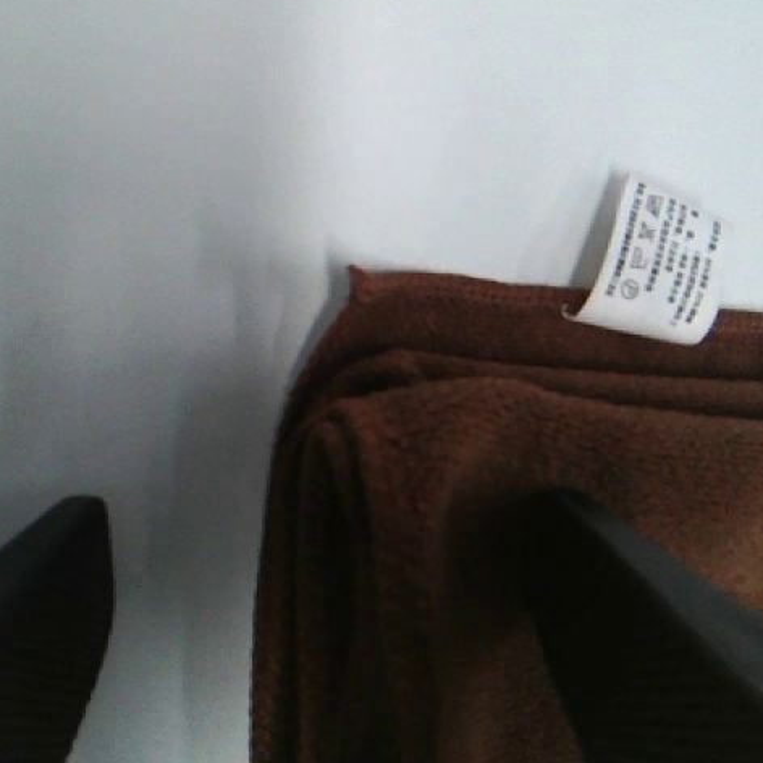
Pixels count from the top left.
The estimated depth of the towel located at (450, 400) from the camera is 12 cm.
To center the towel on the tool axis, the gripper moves 2 cm to the right and 2 cm up.
